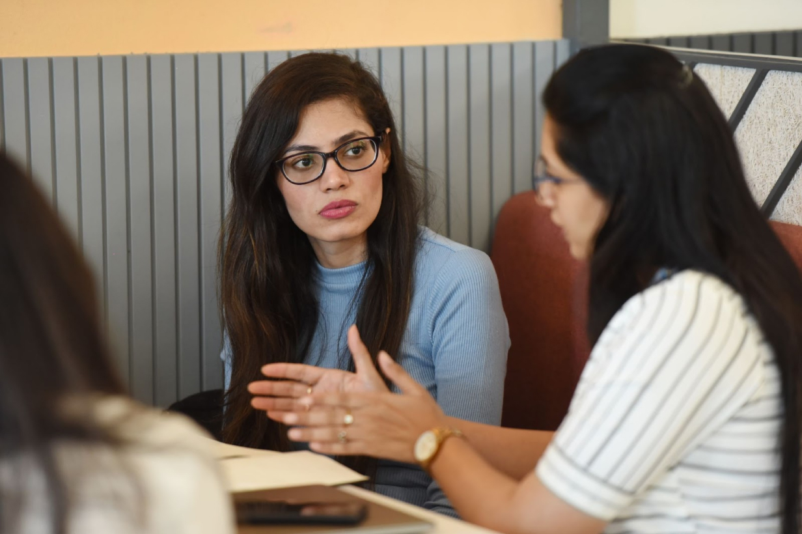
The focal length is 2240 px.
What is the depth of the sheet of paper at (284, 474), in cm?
233.7
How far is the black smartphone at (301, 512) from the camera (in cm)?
218.7
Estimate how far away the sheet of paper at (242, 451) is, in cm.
243.4
